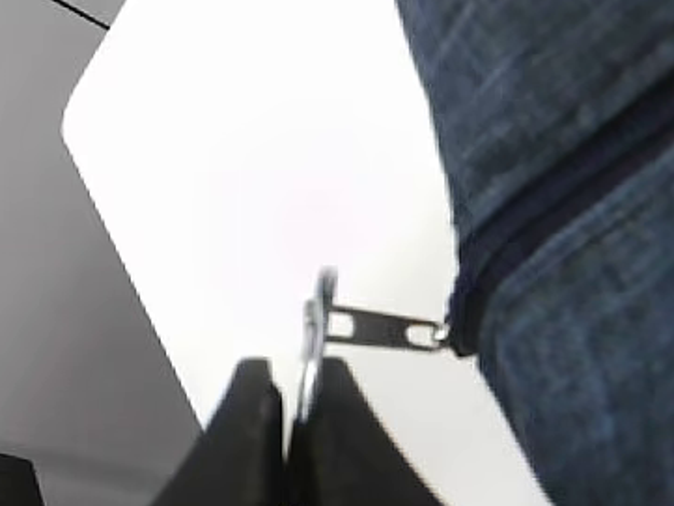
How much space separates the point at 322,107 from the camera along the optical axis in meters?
0.417

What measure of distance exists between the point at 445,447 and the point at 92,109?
0.409 metres

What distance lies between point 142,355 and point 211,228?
51.2cm

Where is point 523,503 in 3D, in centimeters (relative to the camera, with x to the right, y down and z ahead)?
(5.6, 7.5, 28.0)

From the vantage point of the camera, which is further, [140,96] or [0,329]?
[0,329]

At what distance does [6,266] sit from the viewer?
0.825 m

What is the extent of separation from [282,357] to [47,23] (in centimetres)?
52.5

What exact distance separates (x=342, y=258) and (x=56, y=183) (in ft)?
1.734

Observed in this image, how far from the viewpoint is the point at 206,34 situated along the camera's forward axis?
1.724 feet

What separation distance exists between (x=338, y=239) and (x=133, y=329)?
0.583 meters

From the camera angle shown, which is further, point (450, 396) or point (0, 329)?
point (0, 329)

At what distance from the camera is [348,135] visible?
39.6 centimetres

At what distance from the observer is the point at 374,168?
37.6 centimetres

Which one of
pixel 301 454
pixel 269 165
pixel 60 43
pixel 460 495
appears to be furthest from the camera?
pixel 60 43

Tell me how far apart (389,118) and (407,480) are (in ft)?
0.983

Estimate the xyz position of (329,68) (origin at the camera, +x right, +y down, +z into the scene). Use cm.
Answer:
(-0.3, -8.6, 42.2)

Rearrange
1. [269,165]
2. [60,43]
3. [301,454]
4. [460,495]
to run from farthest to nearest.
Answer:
[60,43] > [269,165] > [460,495] > [301,454]

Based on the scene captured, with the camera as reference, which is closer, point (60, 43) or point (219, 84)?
point (219, 84)

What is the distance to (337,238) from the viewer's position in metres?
0.381

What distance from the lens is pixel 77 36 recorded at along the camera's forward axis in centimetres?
80.3

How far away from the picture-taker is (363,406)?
0.104 metres

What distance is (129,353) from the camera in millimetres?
928

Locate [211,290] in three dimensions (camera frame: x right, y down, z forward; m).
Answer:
(-0.061, 0.018, 0.442)
